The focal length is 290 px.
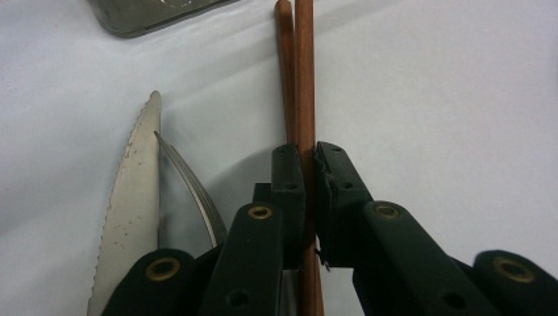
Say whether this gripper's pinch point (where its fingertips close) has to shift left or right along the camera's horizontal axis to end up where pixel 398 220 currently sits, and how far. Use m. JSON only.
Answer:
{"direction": "right", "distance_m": 0.020}

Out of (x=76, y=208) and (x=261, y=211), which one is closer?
(x=261, y=211)

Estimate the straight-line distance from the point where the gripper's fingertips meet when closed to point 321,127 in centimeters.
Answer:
2.6

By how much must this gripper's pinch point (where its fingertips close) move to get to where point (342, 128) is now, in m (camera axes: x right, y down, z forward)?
(0.019, -0.021, 0.015)

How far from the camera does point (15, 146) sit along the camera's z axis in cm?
10.1

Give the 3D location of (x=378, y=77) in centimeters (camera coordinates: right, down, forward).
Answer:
(4.9, -4.0, 14.1)

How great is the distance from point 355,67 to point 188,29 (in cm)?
8.1

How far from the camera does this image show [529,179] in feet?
0.462

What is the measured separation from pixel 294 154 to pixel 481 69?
0.439 feet

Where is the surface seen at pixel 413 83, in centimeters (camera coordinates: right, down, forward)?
(6.8, -3.8, 14.5)

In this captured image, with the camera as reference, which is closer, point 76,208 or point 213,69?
point 76,208

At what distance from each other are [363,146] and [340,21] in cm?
6.9

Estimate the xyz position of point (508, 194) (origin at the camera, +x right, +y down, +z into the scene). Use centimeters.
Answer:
(11.0, 1.7, 13.6)

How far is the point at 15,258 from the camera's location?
0.091 m

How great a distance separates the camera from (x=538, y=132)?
15.1cm

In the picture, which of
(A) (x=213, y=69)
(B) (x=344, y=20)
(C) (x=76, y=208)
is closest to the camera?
(C) (x=76, y=208)

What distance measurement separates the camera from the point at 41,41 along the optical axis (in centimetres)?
11.4

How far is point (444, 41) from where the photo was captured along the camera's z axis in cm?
15.8

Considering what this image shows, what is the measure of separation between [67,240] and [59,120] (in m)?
0.045

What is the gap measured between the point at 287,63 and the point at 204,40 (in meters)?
0.042

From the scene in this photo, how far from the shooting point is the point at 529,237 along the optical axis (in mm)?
131

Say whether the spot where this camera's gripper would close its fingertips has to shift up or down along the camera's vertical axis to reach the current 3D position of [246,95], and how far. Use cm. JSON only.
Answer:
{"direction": "up", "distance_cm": 3.5}

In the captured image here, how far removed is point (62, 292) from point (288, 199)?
8.0cm

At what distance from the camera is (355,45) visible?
0.474ft

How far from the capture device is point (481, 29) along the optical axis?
167mm

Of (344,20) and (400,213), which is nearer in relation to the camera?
(400,213)

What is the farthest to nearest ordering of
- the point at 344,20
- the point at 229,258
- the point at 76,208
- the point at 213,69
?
the point at 344,20 > the point at 213,69 > the point at 76,208 > the point at 229,258
